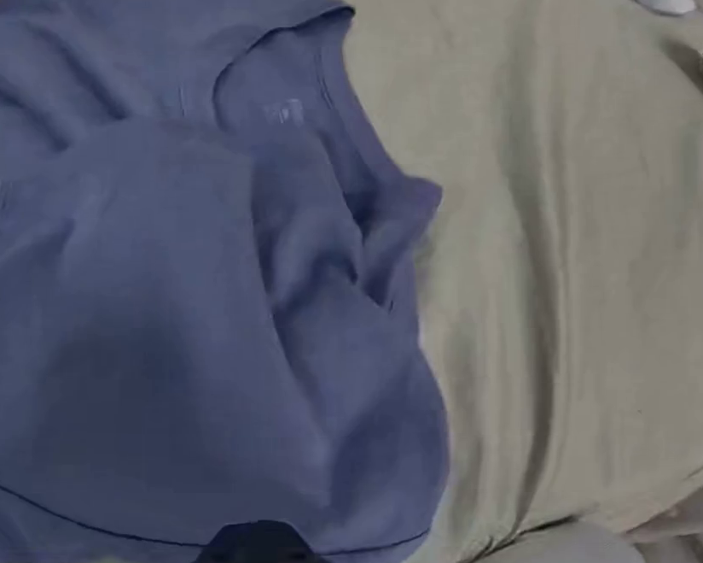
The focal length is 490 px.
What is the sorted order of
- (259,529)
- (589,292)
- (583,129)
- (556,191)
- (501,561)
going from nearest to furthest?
(259,529)
(501,561)
(589,292)
(556,191)
(583,129)

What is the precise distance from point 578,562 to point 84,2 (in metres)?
0.452

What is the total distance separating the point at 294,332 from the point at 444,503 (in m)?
0.080

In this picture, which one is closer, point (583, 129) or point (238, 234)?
point (238, 234)

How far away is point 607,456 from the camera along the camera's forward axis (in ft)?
0.551

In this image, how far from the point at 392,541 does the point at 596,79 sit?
31.1cm

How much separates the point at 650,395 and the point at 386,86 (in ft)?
0.676

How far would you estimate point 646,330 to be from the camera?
196mm

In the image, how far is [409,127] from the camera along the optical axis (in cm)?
24.8

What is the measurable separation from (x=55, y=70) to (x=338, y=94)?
0.592ft

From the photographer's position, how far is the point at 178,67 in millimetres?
255

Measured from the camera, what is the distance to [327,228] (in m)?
0.192

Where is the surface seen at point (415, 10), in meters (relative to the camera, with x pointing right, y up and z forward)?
(0.054, 0.195, 0.321)

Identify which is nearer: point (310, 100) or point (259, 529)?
point (259, 529)

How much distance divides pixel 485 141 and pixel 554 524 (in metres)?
0.183

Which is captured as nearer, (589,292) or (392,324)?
(392,324)

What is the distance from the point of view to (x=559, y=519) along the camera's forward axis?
0.162 metres

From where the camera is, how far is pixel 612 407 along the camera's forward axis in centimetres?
17.7

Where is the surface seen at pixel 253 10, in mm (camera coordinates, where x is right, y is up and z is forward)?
(-57, 184, 293)

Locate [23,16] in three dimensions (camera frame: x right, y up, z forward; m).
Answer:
(-0.246, 0.223, 0.290)

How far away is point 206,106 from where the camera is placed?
0.238 meters

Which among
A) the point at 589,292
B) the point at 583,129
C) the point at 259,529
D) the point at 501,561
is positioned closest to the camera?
the point at 259,529

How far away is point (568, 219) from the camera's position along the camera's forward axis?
0.223 meters
